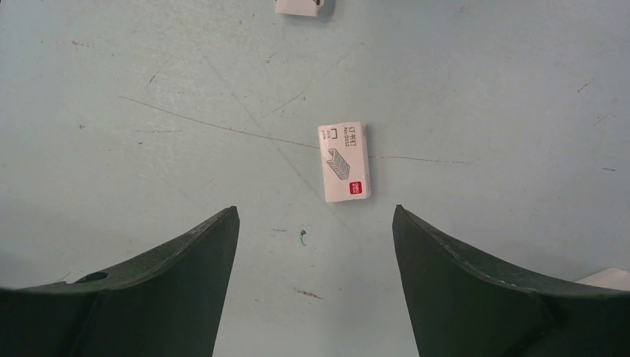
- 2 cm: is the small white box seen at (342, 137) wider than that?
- yep
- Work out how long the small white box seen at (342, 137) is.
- 5 cm
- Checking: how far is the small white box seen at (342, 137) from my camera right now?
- 22 cm
